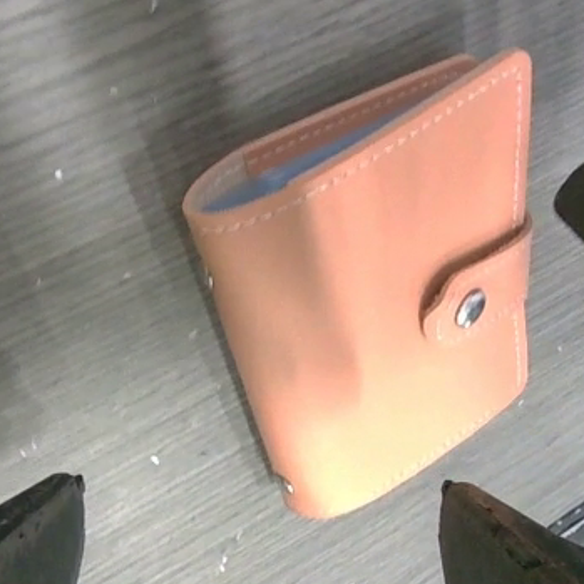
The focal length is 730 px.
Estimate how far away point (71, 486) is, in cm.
14.1
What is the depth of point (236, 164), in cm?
14.3
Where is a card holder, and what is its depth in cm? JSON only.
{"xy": [362, 226], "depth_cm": 14.1}
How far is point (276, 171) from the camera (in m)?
0.141
